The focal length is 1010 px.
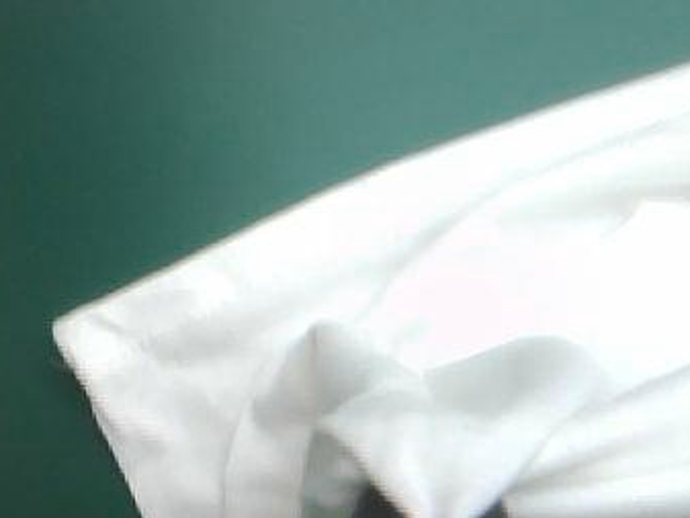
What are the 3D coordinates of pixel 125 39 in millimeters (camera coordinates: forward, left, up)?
(396, 82, 83)

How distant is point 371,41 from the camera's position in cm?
39.2

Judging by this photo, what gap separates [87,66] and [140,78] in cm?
2.1

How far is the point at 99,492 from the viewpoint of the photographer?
0.330m

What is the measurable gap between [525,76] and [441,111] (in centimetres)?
3.6

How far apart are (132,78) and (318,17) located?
0.074 m

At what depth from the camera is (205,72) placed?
0.389 meters

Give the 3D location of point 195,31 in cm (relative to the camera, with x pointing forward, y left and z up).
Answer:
(39.6, 5.6, 8.6)

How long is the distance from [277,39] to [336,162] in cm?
5.7

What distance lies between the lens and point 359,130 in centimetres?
37.7

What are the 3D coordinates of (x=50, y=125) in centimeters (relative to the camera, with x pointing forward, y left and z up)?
(38.2, 10.6, 4.8)

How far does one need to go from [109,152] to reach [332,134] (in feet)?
0.264

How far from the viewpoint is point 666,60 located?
384 millimetres

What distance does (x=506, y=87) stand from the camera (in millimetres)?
382

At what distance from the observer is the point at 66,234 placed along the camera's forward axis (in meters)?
0.365

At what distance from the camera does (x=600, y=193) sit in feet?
1.007

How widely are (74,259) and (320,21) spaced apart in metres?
0.129

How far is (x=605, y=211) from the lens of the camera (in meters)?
0.306
